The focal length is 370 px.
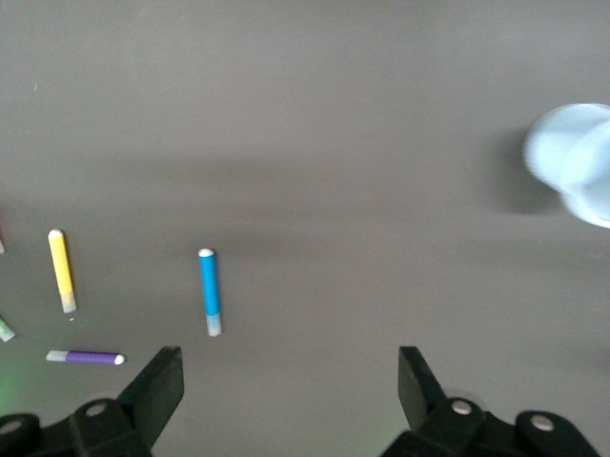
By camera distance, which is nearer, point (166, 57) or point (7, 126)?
point (166, 57)

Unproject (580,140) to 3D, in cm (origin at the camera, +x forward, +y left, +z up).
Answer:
(30.5, -22.8, 7.5)

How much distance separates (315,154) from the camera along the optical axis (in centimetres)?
40.1

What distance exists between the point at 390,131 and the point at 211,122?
0.634 ft

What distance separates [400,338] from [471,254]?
144 millimetres

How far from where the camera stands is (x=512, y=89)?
0.35 m

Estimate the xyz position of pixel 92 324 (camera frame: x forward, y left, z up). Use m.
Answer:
(0.555, 0.325, -0.143)

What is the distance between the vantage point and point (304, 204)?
0.42 metres

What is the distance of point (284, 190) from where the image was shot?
0.42 meters

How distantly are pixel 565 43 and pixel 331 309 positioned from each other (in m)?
0.37

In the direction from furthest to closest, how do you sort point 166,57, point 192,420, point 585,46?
1. point 192,420
2. point 166,57
3. point 585,46

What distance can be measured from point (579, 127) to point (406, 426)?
44.7 cm

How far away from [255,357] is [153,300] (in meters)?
0.17

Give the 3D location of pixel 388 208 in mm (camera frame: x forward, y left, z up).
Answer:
(413, -90, 23)

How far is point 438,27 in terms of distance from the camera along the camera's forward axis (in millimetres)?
336

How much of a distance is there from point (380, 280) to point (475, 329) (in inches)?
5.36

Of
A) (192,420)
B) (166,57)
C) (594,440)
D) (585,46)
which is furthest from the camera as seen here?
(192,420)

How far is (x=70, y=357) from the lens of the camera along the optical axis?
1.912 ft

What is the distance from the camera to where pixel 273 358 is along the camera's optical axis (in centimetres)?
52.6

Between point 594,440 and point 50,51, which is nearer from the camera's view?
point 50,51

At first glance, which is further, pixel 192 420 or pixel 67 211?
pixel 192 420

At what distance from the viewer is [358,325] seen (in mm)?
481

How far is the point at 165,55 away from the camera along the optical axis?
38.3cm
